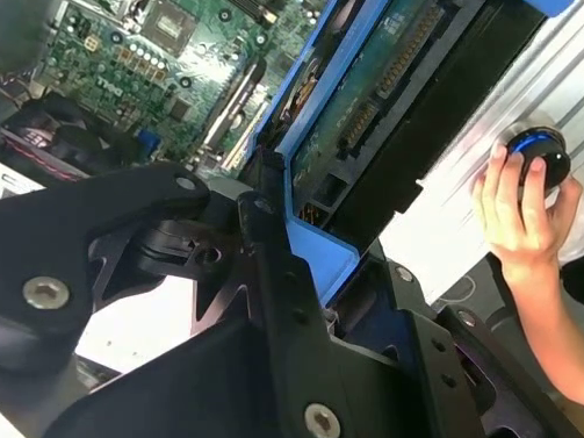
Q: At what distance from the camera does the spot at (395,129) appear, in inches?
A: approximately 4.5 in
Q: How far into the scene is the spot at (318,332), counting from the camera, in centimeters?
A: approximately 7.9 cm
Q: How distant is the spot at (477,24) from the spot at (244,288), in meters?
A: approximately 0.076 m
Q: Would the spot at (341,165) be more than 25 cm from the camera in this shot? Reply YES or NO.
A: NO
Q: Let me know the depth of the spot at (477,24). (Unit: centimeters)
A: approximately 10.1 cm
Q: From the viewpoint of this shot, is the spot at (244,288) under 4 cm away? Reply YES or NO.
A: NO
